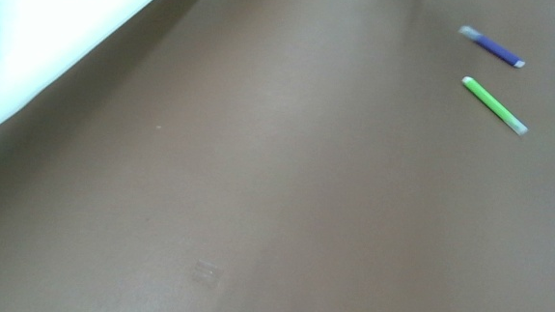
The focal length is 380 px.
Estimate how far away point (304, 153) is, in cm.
49.4
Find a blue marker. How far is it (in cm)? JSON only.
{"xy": [468, 31], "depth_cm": 75.9}
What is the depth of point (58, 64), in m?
0.48
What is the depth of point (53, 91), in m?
0.46
